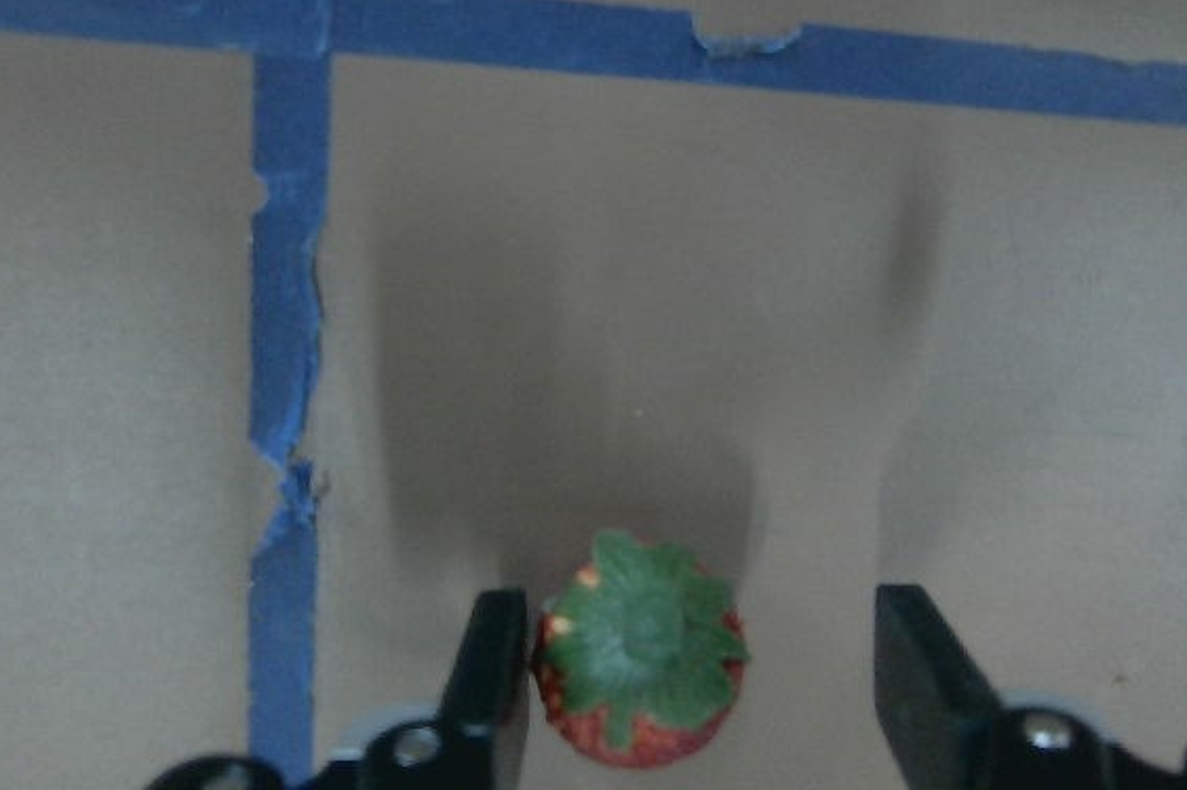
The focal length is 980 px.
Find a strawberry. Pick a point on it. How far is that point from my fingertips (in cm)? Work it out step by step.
Where the fingertips would meet: pixel (699, 640), depth ≈ 16.0 cm
Strawberry: pixel (637, 654), depth ≈ 12.9 cm
Forward = object depth - fingertip depth = 12.9 - 16.0 = -3.1 cm
Right of the fingertips ≈ -1.1 cm
Down from the fingertips ≈ -0.9 cm
Distance = √(forward² + right² + down²) = √((-3.1)² + (-1.1)² + (-0.9)²) = 3.4 cm
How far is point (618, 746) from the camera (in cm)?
13.0
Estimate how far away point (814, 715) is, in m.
0.172
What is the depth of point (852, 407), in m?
0.158
